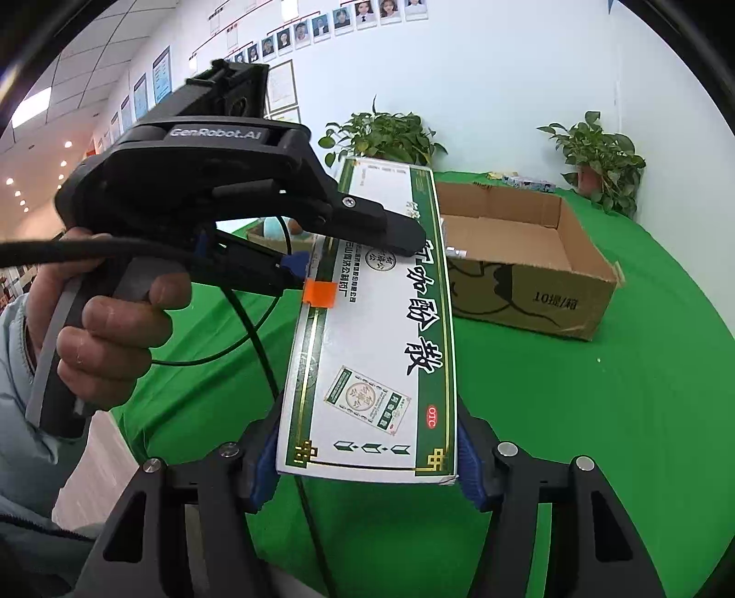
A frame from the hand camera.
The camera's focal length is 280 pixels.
Prompt: Tell me the distance from the viewpoint to the spot at pixel (419, 324). Measure in meters.
Response: 0.115 m

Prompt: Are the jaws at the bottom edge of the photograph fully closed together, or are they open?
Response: Open, with a box between them.

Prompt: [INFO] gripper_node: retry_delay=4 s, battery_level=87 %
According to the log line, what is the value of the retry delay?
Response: The retry delay is 4 s.

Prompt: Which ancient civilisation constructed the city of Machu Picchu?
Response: The Inca civilisation

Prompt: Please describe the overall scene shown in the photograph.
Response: A white and green box printed with Chinese characters is positioned between black gripper jaws, while a hand at the left operates another black gripping device labelled GenRobot.AI. Behind it, an open brown carton and leafy green plants stand on a surface covered in green cloth. Rows of small portrait photographs and framed notices hang on the pale walls.

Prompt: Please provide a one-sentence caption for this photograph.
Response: A hand-held black gripper holds a white and green box above a green-covered table.

Prompt: Between the spot at pixel (180, 424) and the medicine box seen at (381, 331), which is at greater depth?
Response: the spot at pixel (180, 424)

